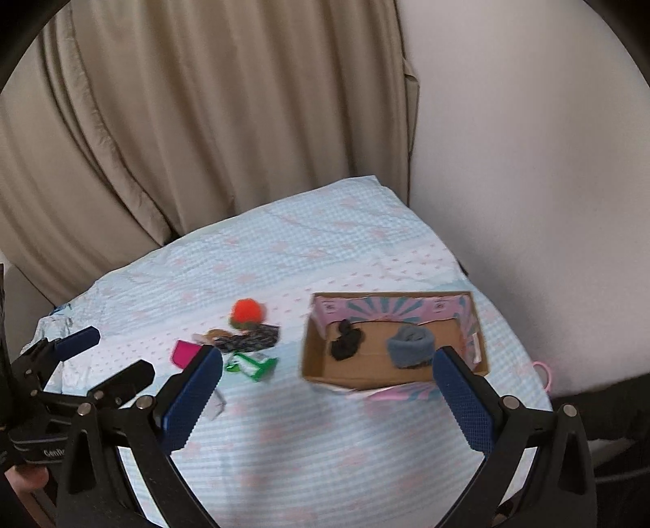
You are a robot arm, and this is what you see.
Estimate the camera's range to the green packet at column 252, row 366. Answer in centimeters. 44.8cm
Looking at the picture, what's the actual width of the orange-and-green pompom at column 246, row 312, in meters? 0.079m
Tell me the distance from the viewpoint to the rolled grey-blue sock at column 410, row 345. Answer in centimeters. 39.2cm
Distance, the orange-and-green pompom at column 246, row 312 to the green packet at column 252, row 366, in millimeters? 120mm
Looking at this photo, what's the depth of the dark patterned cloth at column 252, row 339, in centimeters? 49.2cm
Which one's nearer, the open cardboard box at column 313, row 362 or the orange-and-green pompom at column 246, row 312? the open cardboard box
